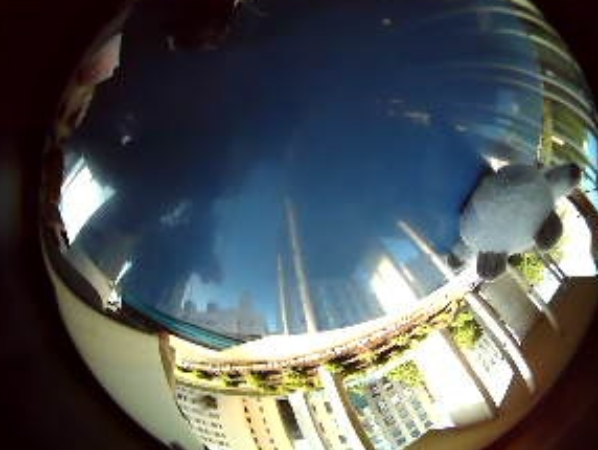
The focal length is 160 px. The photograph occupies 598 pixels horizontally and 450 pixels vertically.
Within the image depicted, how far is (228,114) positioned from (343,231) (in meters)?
0.06

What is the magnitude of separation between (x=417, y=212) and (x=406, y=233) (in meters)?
0.01

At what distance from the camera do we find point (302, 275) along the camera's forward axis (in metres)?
0.09

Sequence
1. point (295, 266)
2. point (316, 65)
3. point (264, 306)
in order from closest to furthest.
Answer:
point (316, 65)
point (295, 266)
point (264, 306)

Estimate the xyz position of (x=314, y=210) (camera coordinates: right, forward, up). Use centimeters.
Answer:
(0.6, 6.1, 0.5)

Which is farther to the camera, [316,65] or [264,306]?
[264,306]

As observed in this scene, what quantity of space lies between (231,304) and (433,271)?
19.4cm

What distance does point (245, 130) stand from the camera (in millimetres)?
42

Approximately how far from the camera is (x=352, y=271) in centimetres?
9.2

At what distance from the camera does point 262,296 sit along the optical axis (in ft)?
0.31

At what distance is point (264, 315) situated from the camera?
0.364ft

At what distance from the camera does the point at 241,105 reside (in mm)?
37

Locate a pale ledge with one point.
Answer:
(320,352)

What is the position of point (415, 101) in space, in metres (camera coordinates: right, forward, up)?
(0.043, 0.038, 0.046)

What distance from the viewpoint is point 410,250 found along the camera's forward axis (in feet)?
0.31

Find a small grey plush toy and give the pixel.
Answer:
(513, 218)

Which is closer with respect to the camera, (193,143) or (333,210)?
(193,143)

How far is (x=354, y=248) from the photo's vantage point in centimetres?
7.9

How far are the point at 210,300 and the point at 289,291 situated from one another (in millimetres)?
52
